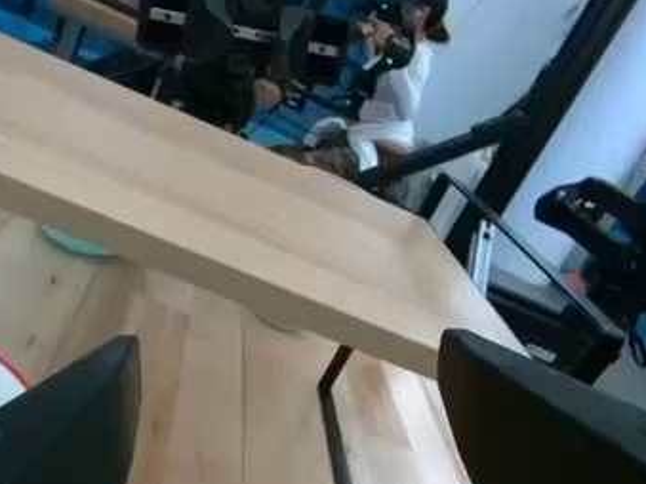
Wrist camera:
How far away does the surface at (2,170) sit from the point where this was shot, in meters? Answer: I'd say 0.192 meters.
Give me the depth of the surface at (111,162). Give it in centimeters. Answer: Looks like 23.9 centimeters.
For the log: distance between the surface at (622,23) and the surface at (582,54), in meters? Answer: Somewhere around 0.047 meters.
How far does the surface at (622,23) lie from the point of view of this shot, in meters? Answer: Somewhere near 0.728 meters.
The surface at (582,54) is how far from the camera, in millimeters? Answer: Roughly 742 millimeters.
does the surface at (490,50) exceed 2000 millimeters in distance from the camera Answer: Yes.
